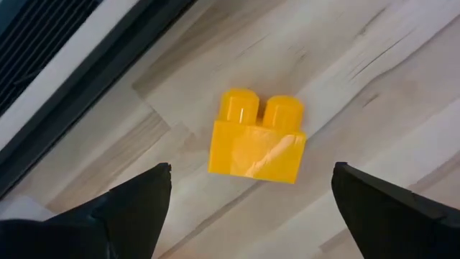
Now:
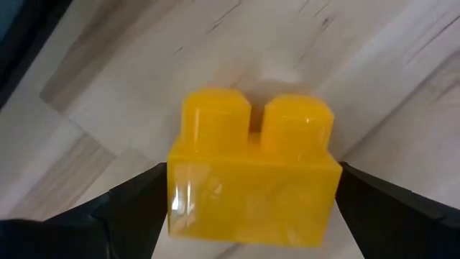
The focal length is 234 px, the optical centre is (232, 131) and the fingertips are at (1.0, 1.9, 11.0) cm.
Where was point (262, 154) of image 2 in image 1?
[264, 126]
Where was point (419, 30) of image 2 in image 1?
[353, 66]
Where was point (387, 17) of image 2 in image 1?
[336, 57]
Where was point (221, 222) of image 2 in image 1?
[238, 164]
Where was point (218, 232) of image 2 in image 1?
[236, 170]
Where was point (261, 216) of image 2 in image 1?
[262, 161]
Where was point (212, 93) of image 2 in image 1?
[239, 91]
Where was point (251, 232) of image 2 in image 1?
[256, 171]
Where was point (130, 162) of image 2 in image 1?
[178, 133]
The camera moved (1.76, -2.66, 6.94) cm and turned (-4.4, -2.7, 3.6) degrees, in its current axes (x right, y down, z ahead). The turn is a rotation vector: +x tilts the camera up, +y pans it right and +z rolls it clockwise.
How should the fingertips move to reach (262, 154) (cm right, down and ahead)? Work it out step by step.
In image 1: (264, 126)
Lens distortion: small
Without the rotation = (264, 126) rotated by (4.4, 2.7, -3.6) degrees = (275, 105)
Disparity in y = 105 - 154 = -49 px
Pixels from centre = 105 - 131 = -26 px
Depth = (focal length × move down - pixels from centre × move ahead) / disparity = (234 × (-2.66) - (-26) × 6.94) / (-49) = (-622.44 - (-180.44)) / (-49) = -442 / (-49) = 9.0 cm
Right of the camera = (x - centre x) × depth / focal length = (262 - 232) × 9.0 / 234 = 1.2 cm
Down from the camera = (y - centre y) × depth / focal length = (154 - 131) × 9.0 / 234 = 0.9 cm
Offset = (right, down, depth) - fingertips = (1.2, 0.9, 9.0) - (1.0, 1.9, 11.0) = (0.2, -1.0, -2.0) cm
Would closing now pinch that exact spot? maybe
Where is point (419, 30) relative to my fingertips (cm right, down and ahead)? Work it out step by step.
In image 1: (353, 66)
Lens distortion: small
Without the rotation = (353, 66) rotated by (4.4, 2.7, -3.6) degrees = (366, 36)
Disparity in x = 366 - 419 = -53 px
Pixels from centre = 366 - 232 = 134 px
Depth = (focal length × move right - pixels from centre × move ahead) / disparity = (234 × 1.76 - 134 × 6.94) / (-53) = (411.84 - 929.96) / (-53) = -518.12 / (-53) = 9.8 cm
Right of the camera = (x - centre x) × depth / focal length = (419 - 232) × 9.8 / 234 = 7.8 cm
Down from the camera = (y - centre y) × depth / focal length = (30 - 131) × 9.8 / 234 = -4.2 cm
Offset = (right, down, depth) - fingertips = (7.8, -4.2, 9.8) - (1.0, 1.9, 11.0) = (6.8, -6.1, -1.2) cm
Would closing now pinch that exact spot? no
